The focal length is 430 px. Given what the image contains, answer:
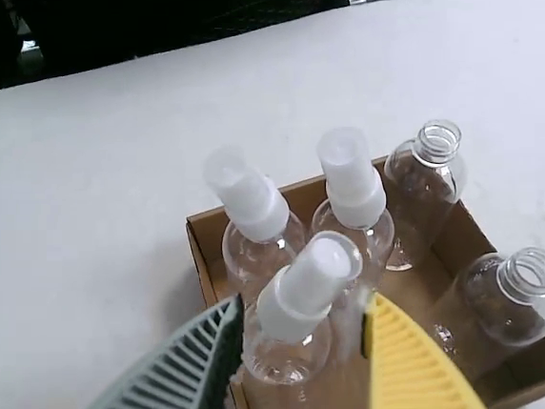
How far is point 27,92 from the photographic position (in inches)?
15.88

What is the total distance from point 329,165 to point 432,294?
16.4cm

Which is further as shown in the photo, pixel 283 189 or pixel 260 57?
pixel 260 57

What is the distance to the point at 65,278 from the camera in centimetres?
29.7

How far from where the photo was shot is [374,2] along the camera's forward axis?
0.457 m

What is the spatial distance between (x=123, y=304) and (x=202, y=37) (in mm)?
429

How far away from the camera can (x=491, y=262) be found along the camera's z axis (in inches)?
7.09

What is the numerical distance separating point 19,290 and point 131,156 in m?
0.129

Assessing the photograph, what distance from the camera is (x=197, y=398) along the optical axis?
0.286 feet

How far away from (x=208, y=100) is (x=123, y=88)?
0.082 meters

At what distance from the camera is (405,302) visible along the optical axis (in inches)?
10.84

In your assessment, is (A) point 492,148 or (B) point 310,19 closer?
(A) point 492,148

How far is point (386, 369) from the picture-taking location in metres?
0.096

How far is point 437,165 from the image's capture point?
0.701 ft

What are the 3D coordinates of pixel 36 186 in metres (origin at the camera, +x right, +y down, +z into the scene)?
(-0.186, -0.014, 0.343)

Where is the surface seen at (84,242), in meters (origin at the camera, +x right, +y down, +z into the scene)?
(-0.136, 0.028, 0.312)
